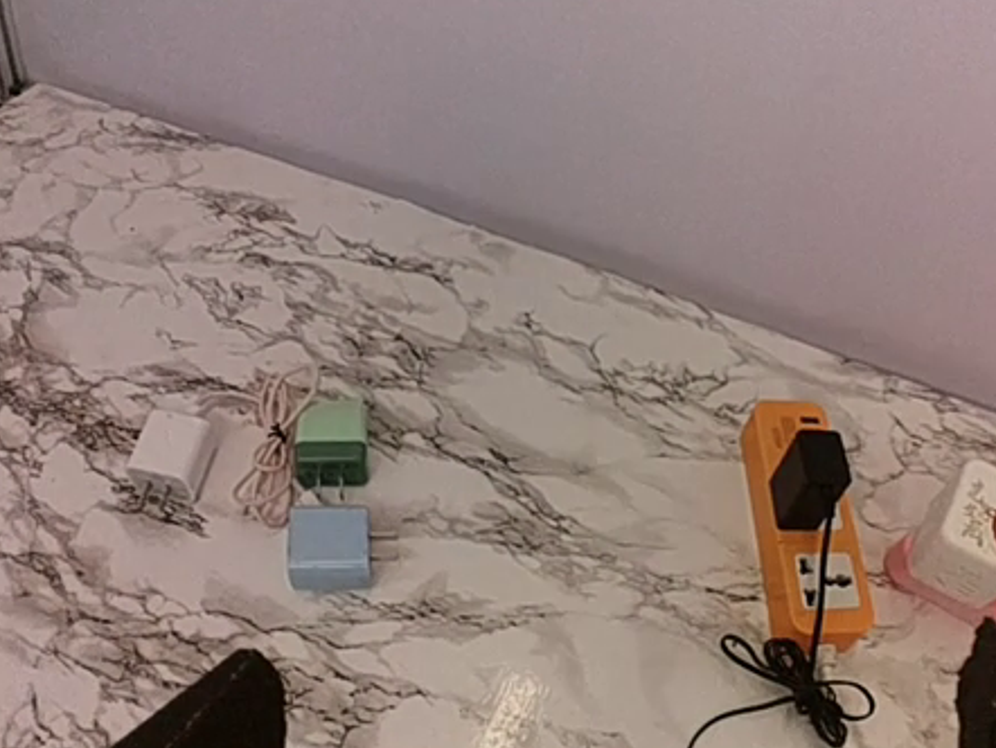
**The green charger at (332, 435) never gets reached by a sideways scan starting at the image centre if the scan goes which way, right or left?**
right

**Which appears later when sweeping across the photo from right to left, the white charger at (176, 447) or the green charger at (332, 435)?**
the white charger

**Compared with the spot now at the image centre, does the orange power strip slip out of the picture earlier or later when the camera turns right?**
later

**Turn this picture upside down. Is the white charger at (176, 447) then on the left or right of the orange power strip?**
right

**Sorting detections by x descending, would the black plug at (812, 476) come after or before an object sitting exactly at the image centre?**
before

**If the gripper closed right now aiming at the black plug, on which side of the black plug, from the camera's view, would the gripper close, right or left?**
left

